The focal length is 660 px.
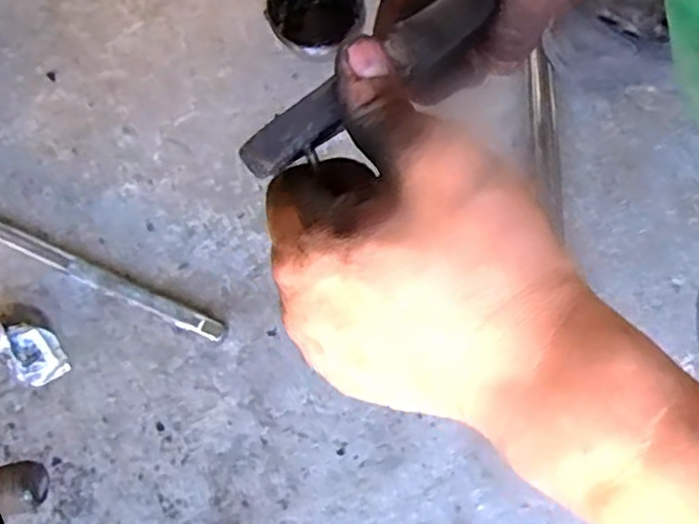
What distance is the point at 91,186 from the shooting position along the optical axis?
0.502 m

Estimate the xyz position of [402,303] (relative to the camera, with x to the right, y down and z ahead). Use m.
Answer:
(0.015, 0.012, 0.189)

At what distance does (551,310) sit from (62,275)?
405 millimetres

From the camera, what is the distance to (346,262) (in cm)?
19.1

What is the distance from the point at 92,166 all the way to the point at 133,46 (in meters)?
0.102

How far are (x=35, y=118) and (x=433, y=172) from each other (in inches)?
17.18

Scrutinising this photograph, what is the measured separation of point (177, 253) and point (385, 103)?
31.0 cm

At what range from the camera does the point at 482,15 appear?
25.7 centimetres

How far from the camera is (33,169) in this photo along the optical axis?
0.510 meters

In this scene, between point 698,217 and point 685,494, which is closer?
point 685,494

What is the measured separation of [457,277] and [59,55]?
1.512 feet

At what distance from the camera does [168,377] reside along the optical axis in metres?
0.467

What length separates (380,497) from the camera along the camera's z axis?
0.437m

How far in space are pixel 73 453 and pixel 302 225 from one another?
34.2 cm

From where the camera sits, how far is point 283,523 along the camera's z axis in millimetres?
438

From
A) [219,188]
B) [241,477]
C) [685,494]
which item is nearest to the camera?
[685,494]

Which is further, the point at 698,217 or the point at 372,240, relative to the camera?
the point at 698,217

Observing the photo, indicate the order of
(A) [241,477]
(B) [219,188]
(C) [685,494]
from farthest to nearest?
(B) [219,188]
(A) [241,477]
(C) [685,494]

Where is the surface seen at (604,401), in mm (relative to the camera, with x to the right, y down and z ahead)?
(68, 37, 171)

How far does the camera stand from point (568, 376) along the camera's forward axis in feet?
0.575

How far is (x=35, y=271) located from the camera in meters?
0.492

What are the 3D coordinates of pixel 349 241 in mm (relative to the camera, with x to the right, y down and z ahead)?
(0, -6, 191)
